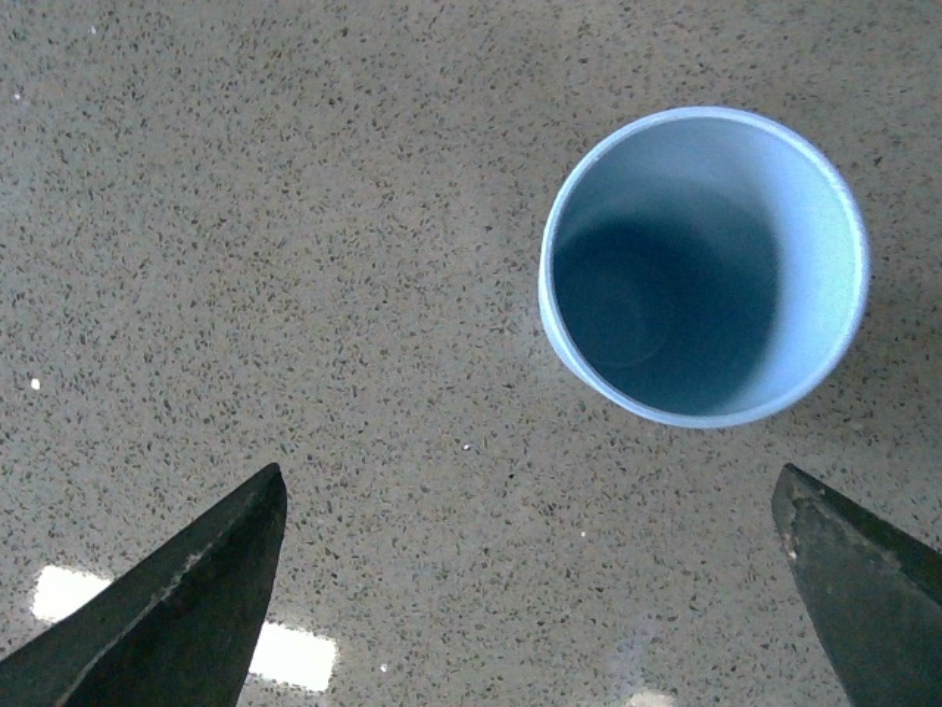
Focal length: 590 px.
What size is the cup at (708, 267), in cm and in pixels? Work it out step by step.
Actual size ≈ 7.8 cm
Edge pixels: (540, 267), (869, 267)
Size in the image = 869 − 540 = 329 px
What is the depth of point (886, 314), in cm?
24.3
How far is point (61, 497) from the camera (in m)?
0.250
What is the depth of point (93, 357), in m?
0.252
